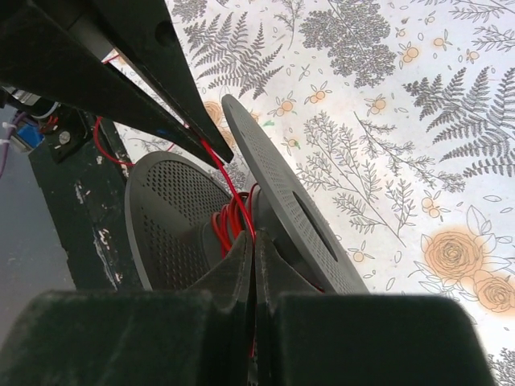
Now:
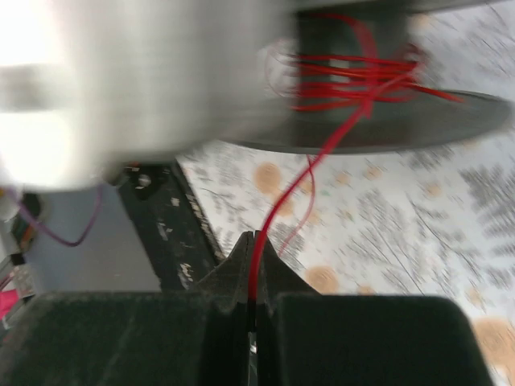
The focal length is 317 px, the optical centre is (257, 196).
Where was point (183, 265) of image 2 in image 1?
[100, 232]
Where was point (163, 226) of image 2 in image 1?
[80, 189]
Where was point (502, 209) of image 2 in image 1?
[446, 114]
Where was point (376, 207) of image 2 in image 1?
[323, 129]
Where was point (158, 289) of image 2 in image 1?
[64, 267]
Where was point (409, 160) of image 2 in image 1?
[353, 80]
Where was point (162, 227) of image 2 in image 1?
[78, 190]
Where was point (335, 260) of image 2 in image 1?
hidden
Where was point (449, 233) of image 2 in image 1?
[399, 145]
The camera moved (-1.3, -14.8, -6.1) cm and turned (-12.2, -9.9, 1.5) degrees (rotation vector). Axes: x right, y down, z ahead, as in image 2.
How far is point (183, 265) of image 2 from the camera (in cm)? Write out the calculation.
In image 1: (100, 232)
Lens distortion: small
Without the rotation = (100, 232) rotated by (12.2, 9.9, -1.5) degrees = (164, 167)
Shift in y = 167 − 265 = -98 px
Pixels from centre = 167 − 196 = -29 px
Depth = (focal length × move down − pixels from centre × move ahead) ÷ shift = (317 × (-14.8) − (-29) × (-6.1)) ÷ (-98) = (-4691.6 − 176.9) ÷ (-98) = -4868.5 ÷ (-98) = 49.7 cm
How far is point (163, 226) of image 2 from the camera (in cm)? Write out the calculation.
In image 1: (80, 189)
Lens distortion: small
Without the rotation = (80, 189) rotated by (12.2, 9.9, -1.5) degrees = (142, 127)
Shift in y = 127 − 226 = -99 px
Pixels from centre = 127 − 196 = -69 px
Depth = (focal length × move down − pixels from centre × move ahead) ÷ shift = (317 × (-14.8) − (-69) × (-6.1)) ÷ (-99) = (-4691.6 − 420.9) ÷ (-99) = -5112.5 ÷ (-99) = 51.6 cm
